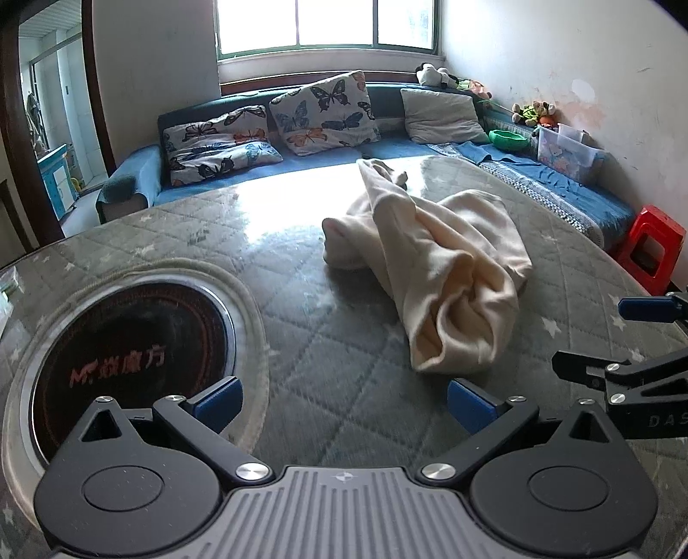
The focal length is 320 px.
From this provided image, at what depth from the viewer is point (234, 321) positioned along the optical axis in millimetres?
265

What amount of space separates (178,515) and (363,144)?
1991 millimetres

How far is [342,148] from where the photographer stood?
1.704 m

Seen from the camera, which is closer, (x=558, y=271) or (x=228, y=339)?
(x=228, y=339)

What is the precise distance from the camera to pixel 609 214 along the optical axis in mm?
1148

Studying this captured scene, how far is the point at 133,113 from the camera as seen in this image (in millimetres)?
1384

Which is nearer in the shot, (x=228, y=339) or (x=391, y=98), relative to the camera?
(x=228, y=339)

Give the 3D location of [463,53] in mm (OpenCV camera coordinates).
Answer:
(1060, -2248, 2098)

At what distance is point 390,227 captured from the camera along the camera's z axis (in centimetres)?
25.9

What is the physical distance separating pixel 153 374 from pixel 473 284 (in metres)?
0.266

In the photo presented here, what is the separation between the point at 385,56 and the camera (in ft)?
7.252

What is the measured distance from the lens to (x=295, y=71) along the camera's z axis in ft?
6.829

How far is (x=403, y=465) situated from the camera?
0.173 meters

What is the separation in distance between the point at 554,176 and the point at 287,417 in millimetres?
1936

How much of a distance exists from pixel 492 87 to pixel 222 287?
2.791 meters

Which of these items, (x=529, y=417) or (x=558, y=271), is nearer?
(x=529, y=417)

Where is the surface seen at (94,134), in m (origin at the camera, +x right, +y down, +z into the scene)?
(-3.062, -2.052, 2.576)
